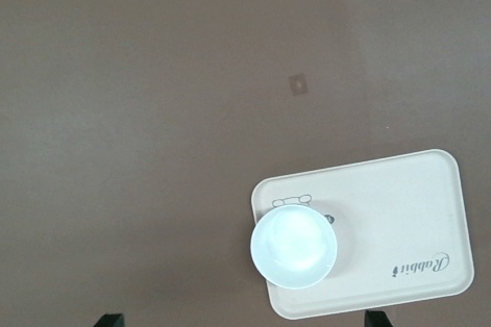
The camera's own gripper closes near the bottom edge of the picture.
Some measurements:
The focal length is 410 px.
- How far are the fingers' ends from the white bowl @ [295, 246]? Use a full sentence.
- The separation between the fingertips and the white bowl @ [295, 246] measures 44.1 cm.
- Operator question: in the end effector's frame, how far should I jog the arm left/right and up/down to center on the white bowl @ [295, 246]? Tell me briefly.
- You'd move 4.4 cm right and 9.3 cm down.
